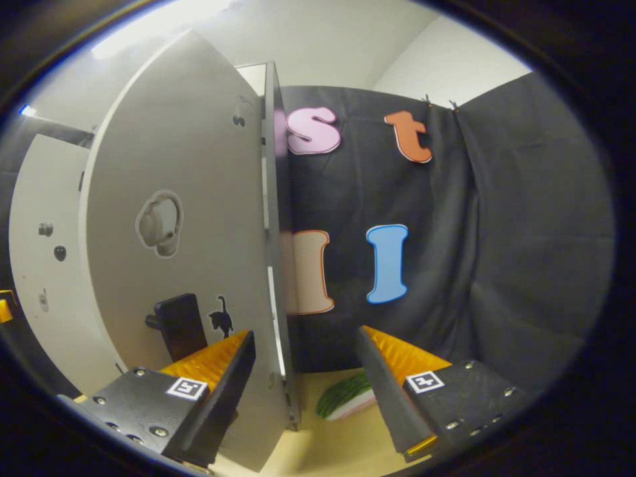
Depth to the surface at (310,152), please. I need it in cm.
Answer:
The camera is 67.6 centimetres from the surface at (310,152).
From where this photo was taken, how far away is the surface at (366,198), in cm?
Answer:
Close to 70.2 centimetres.
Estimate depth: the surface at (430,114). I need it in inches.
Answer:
I'd estimate 28.6 inches.
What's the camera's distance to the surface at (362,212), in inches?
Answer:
The camera is 27.7 inches from the surface at (362,212).
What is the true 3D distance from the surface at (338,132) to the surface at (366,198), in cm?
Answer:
Somewhere around 29.9 centimetres.
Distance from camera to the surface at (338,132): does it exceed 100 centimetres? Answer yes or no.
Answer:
no
